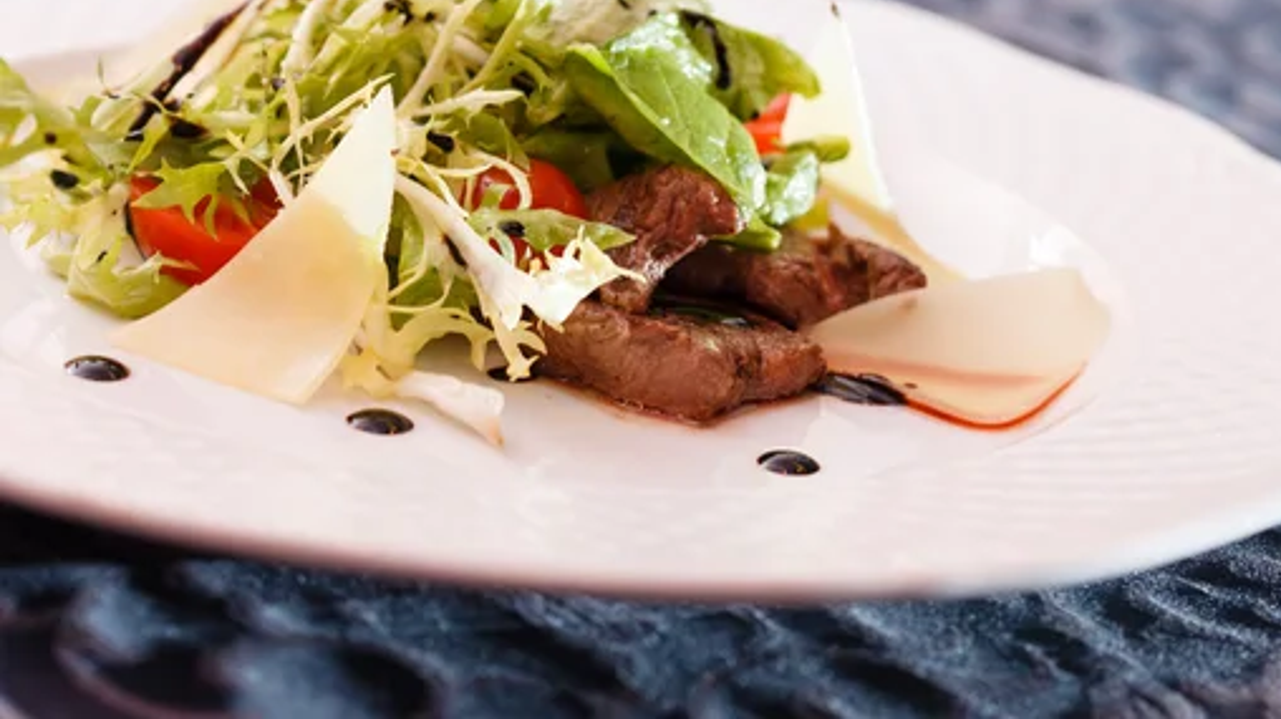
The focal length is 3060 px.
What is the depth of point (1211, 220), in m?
0.61
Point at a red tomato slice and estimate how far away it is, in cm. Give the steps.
Position in the image: (197, 233)
Edges: (132, 233), (276, 215)
Apparent size = √((276 - 132)² + (233 - 215)²) = 145 px
Physical size ≈ 2.6 cm
Depth = focal length · physical size / apparent size = 3060 · 2.6 / 145 = 54.9 cm
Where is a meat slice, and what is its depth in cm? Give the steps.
Position in the image: (682, 359)
Edges: (548, 349), (823, 369)
Apparent size = √((823 - 548)² + (369 - 349)²) = 276 px
Physical size ≈ 4.9 cm
Depth = focal length · physical size / apparent size = 3060 · 4.9 / 276 = 54.3 cm
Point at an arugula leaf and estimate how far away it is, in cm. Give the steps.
Position in the image: (669, 107)
Edges: (576, 46), (765, 192)
Apparent size = √((765 - 576)² + (192 - 46)²) = 239 px
Physical size ≈ 4.4 cm
Depth = focal length · physical size / apparent size = 3060 · 4.4 / 239 = 56.3 cm
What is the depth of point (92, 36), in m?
0.66
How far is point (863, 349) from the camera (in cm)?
56.9
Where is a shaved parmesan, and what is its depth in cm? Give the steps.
Position in the image: (291, 281)
Edges: (205, 377), (394, 124)
Apparent size = √((394 - 205)² + (377 - 124)²) = 316 px
Physical size ≈ 5.4 cm
Depth = focal length · physical size / apparent size = 3060 · 5.4 / 316 = 52.3 cm
